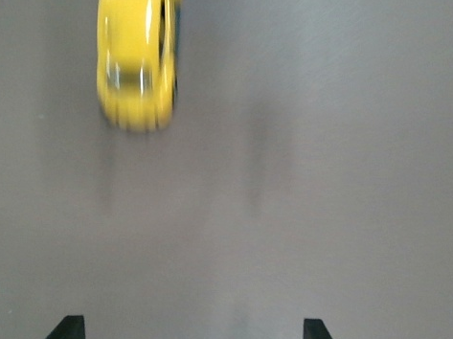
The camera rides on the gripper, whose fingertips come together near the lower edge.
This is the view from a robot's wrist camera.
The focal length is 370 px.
In this camera frame, the fingers aim at the yellow beetle car once they move up.
For the fingers to line up with the yellow beetle car, the hand should shift 3 cm to the left.
Measured along the approach axis, the fingertips are short of the yellow beetle car by 3 cm.
